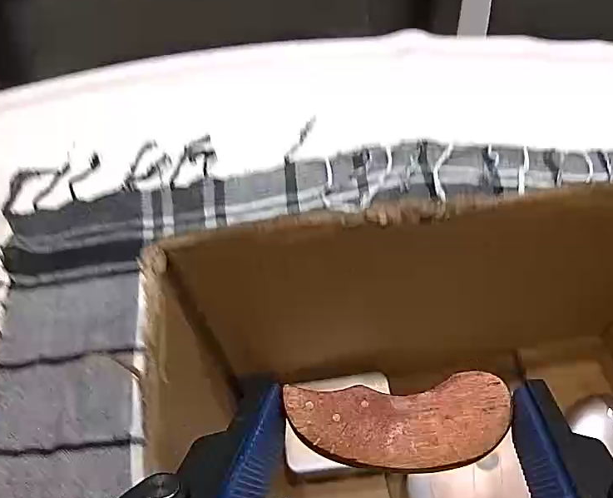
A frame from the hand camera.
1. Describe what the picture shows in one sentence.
A gripper with blue fingers holds a curved reddish-brown object above an open cardboard box with some pale items inside, which sits on a grey and black striped cloth with fringed edges over a white surface.
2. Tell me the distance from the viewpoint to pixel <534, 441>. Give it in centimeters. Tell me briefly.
It's 9.2 cm away.
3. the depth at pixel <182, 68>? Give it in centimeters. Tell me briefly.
It's roughly 48.7 cm from the lens.
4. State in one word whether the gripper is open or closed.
Open
